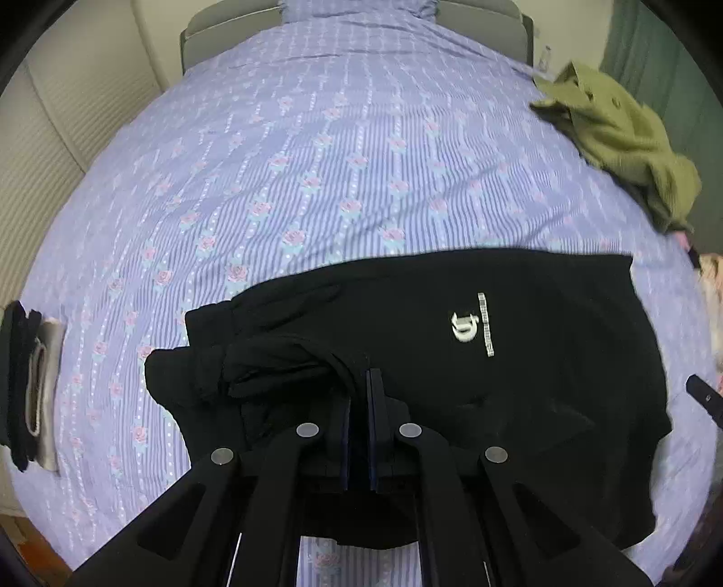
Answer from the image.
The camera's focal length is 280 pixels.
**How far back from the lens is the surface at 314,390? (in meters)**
0.152 meters

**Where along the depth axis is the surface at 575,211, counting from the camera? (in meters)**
0.289 meters

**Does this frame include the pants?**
yes

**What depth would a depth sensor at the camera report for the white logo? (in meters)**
0.218 meters

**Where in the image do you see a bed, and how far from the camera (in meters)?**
316,158, 0.322 meters

